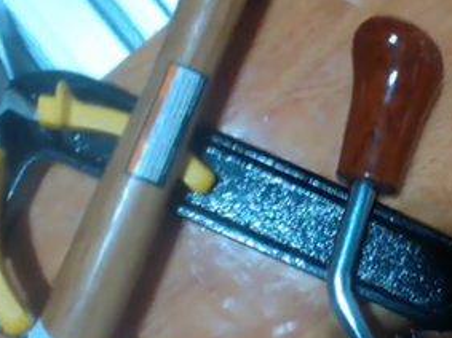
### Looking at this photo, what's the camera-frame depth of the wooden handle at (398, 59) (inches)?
12.4 inches.

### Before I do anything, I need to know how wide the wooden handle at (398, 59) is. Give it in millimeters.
35 millimeters.

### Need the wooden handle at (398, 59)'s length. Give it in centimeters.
7.6 centimeters.

